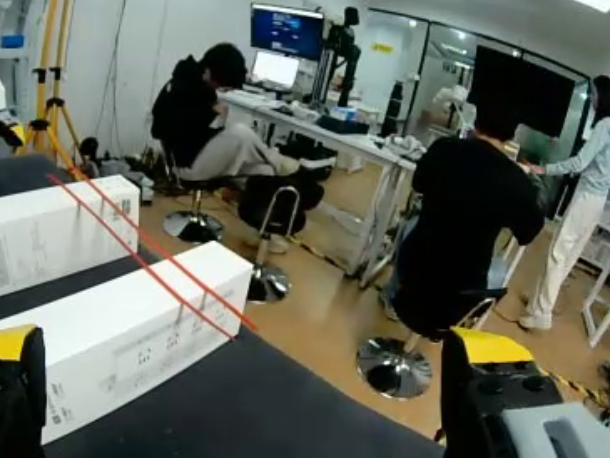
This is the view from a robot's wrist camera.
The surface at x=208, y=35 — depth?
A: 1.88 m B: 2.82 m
B: 2.82 m
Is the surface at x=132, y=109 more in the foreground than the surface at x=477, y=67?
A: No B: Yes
A: No
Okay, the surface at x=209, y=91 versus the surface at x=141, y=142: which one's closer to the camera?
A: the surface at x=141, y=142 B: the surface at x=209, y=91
B: the surface at x=209, y=91
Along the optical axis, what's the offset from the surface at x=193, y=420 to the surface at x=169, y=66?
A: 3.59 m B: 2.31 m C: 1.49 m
B: 2.31 m
